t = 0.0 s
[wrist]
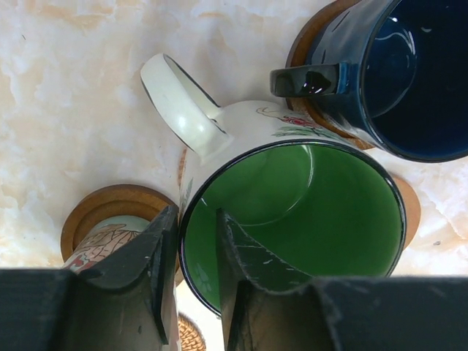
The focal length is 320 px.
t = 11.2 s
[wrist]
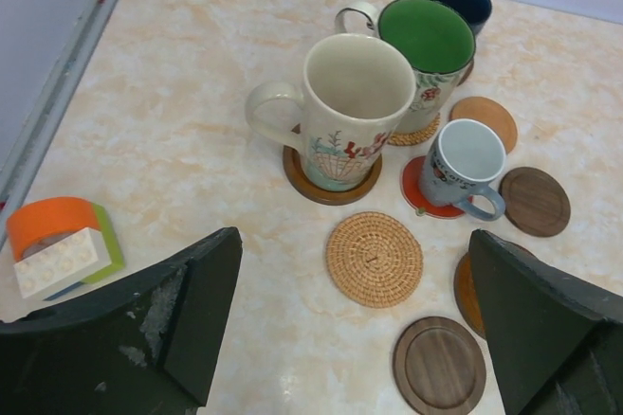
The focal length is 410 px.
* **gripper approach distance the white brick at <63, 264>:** 8.0 centimeters
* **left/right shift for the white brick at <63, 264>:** left by 23.1 centimeters
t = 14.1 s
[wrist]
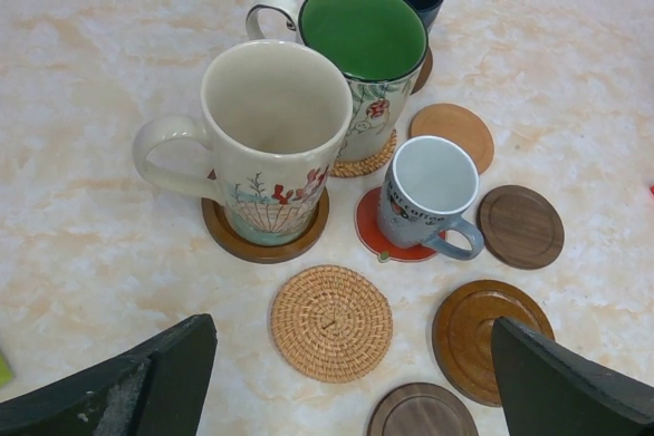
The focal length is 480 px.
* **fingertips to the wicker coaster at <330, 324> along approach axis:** 13.6 centimeters
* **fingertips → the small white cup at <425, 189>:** 27.6 centimeters
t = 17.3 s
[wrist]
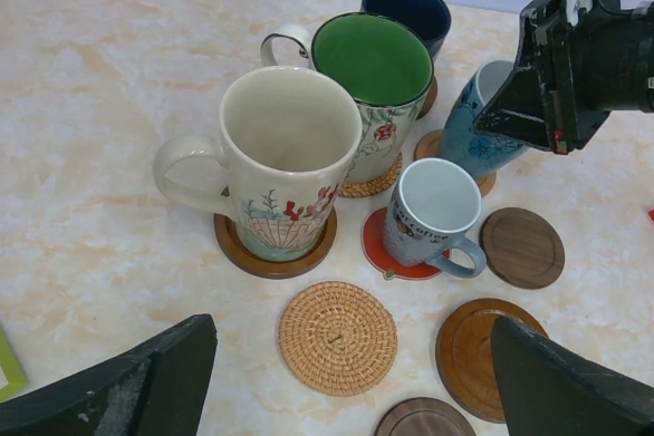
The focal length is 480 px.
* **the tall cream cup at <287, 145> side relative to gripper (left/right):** left
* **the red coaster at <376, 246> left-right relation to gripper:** right
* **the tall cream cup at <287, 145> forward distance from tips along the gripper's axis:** 23.9 centimeters
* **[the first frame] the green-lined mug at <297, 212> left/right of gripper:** right
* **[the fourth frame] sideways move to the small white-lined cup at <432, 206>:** right by 7.1 centimeters
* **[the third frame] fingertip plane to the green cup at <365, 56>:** 30.3 centimeters
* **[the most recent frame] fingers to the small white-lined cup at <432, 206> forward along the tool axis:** 22.6 centimeters
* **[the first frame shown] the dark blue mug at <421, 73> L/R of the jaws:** right
